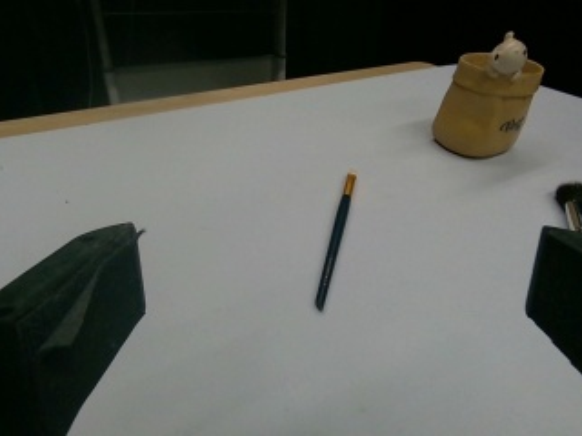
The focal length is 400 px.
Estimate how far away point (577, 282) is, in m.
0.076
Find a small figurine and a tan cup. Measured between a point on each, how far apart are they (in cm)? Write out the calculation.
Small figurine: at (510, 53), depth ~ 30.9 cm
Tan cup: at (479, 120), depth ~ 34.9 cm
Offset in the image plane ~ 4.4 cm
Depth offset = 34.9 - 30.9 = 4.0 cm
Total distance = sqrt(offset in the image plane**2 + depth offset**2) = sqrt(4.4**2 + 4.0**2) = 5.9 cm
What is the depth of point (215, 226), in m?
0.266
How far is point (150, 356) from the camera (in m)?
0.182
